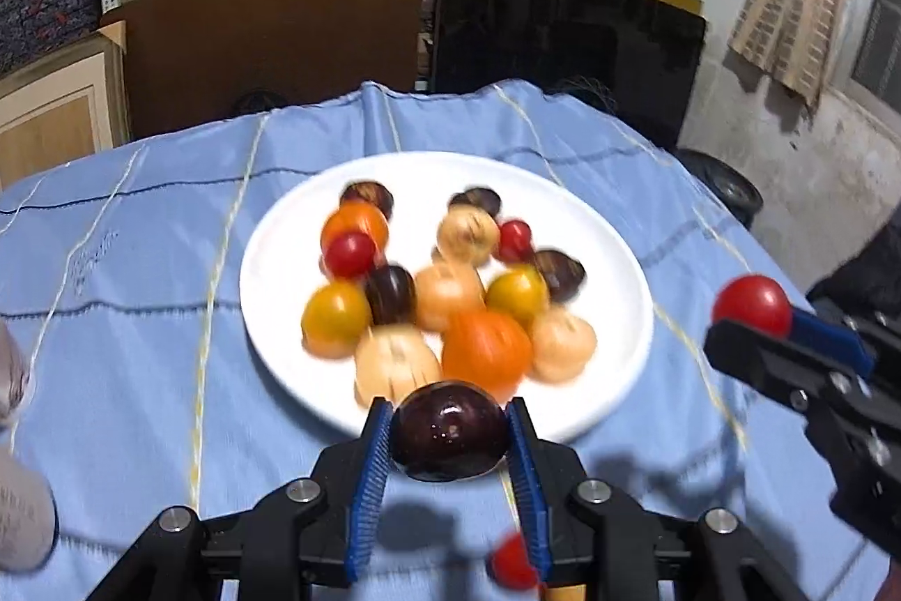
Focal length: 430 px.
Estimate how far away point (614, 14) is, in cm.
101.3
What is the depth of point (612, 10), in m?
1.003
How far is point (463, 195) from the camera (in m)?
0.317
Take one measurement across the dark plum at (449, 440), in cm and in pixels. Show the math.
Actual span ≈ 2.6 cm
Opposite edges: (440, 383), (456, 480)
Apparent span = √((456 − 440)² + (480 − 383)²) = 98 px
